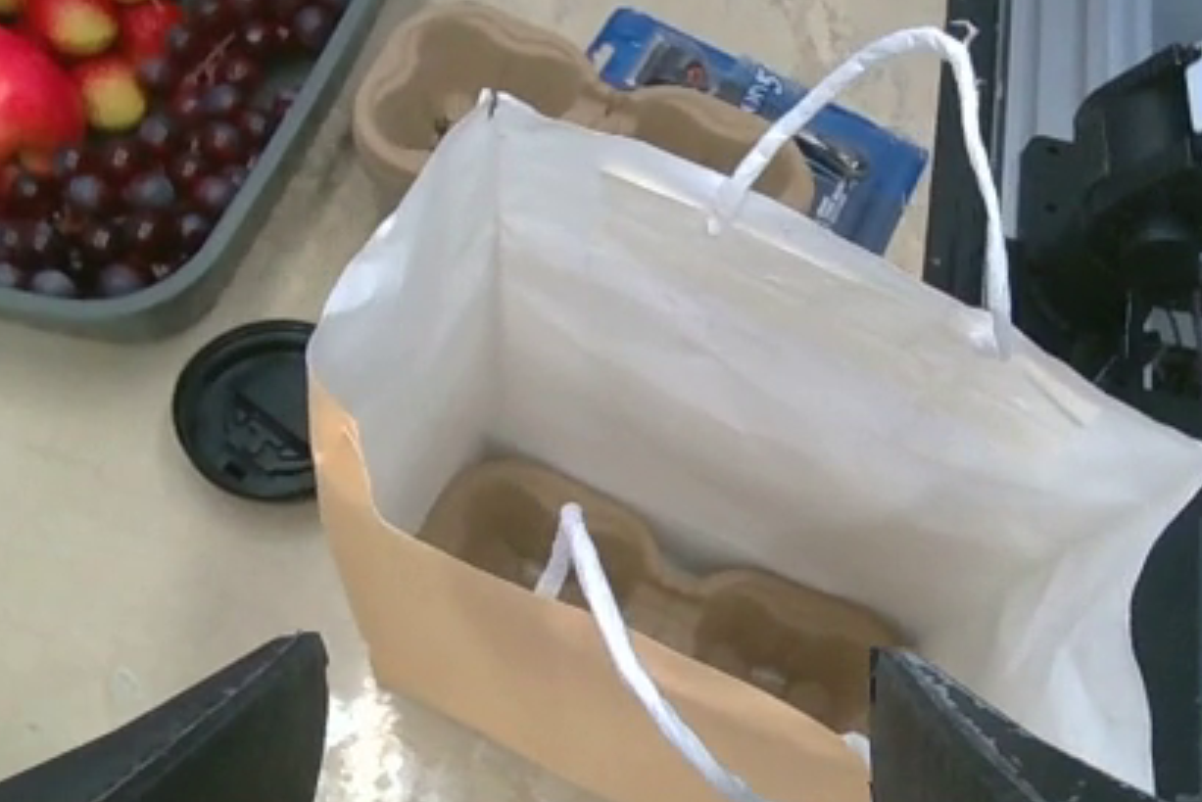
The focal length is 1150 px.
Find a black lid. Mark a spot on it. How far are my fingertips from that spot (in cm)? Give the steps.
Where the fingertips would meet: at (590, 663), depth ≈ 14.8 cm
Black lid: at (239, 403), depth ≈ 52.7 cm
Ahead = object depth - fingertip depth = 52.7 - 14.8 = 37.9 cm
Right of the fingertips ≈ -18.3 cm
Down from the fingertips ≈ -5.6 cm
Distance = √(ahead² + right² + down²) = √(37.9² + (-18.3)² + (-5.6)²) = 42.5 cm
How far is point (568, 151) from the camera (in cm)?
30.7
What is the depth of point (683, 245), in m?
0.324
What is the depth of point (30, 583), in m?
0.497
